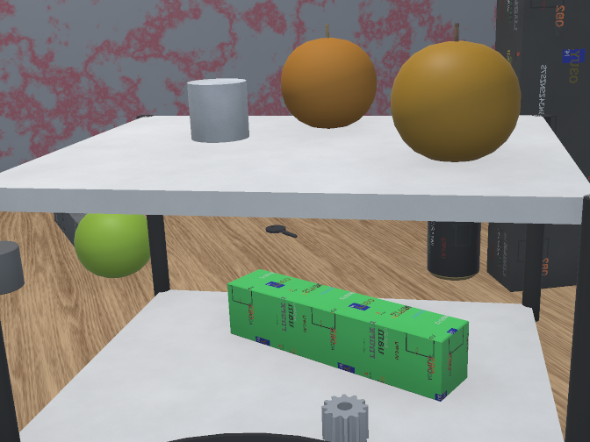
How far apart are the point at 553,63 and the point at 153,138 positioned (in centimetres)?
35.2

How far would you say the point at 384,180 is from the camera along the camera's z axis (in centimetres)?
40.2

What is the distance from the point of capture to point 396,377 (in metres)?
0.511

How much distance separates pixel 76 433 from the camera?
477 millimetres

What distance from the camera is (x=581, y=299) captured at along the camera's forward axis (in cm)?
36.3

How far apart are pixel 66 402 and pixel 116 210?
17.9 cm

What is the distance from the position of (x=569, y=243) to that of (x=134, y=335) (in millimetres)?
407

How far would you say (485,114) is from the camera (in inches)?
15.75

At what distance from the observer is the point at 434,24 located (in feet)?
4.794

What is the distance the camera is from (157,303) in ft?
2.219

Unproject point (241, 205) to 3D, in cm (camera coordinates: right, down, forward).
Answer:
(-2.8, -0.8, 39.1)

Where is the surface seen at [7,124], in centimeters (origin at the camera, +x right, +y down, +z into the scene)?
(-46.9, -15.7, 123.2)

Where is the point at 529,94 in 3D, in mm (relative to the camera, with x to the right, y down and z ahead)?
(207, -112, 650)

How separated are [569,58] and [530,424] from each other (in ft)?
1.117

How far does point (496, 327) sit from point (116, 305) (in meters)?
0.351

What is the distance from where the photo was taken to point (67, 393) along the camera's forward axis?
1.730 ft

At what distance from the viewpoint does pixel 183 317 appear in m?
0.644

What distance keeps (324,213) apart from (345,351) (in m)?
0.181
